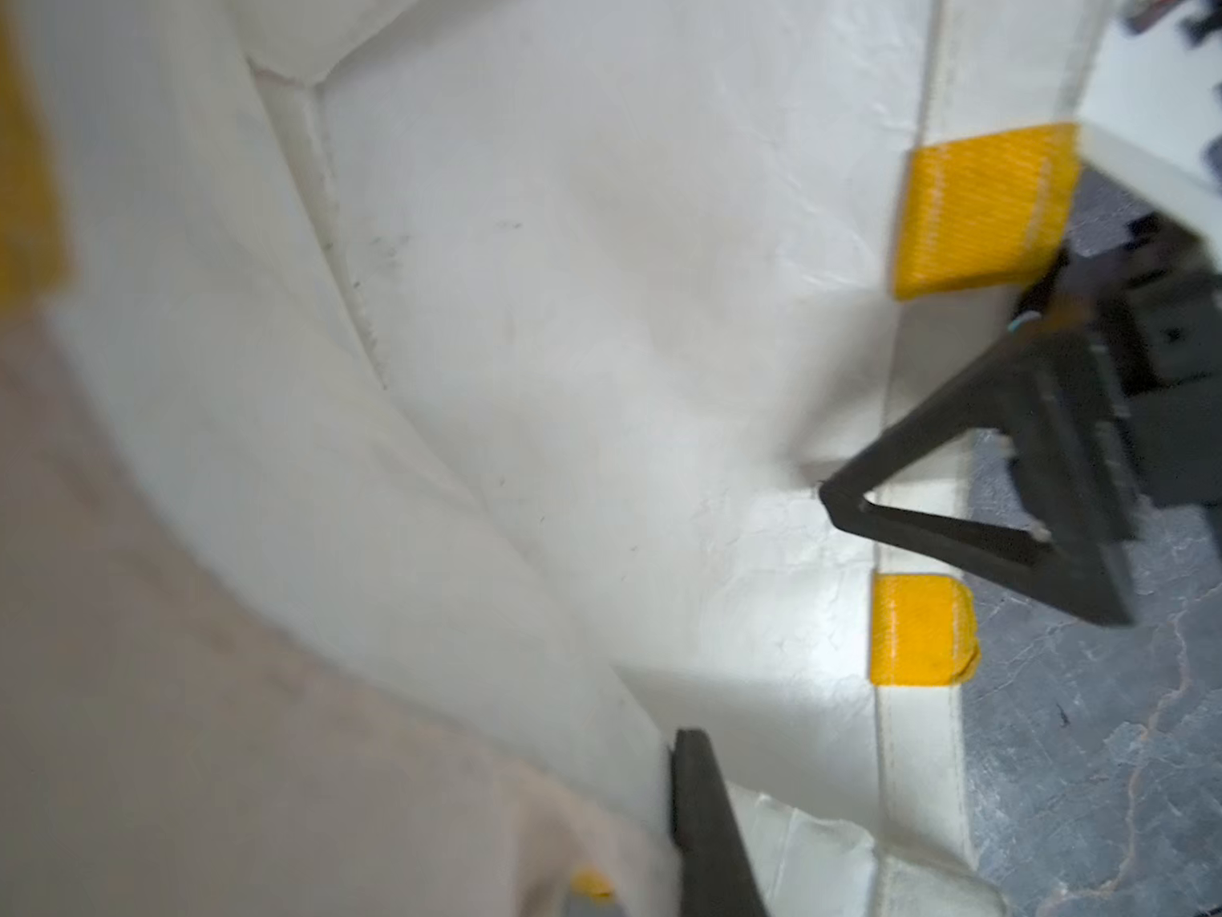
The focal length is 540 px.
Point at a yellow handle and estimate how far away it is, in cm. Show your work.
Pixel: (977, 219)
Edge pixels: (974, 137), (994, 284)
Apparent size = sqrt((994 - 974)**2 + (284 - 137)**2) = 148 px
Physical size ~ 3.7 cm
Depth = focal length * physical size / apparent size = 540 * 3.7 / 148 = 13.5 cm
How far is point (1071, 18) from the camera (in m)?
0.12
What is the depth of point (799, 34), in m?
0.14
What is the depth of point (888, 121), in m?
0.14
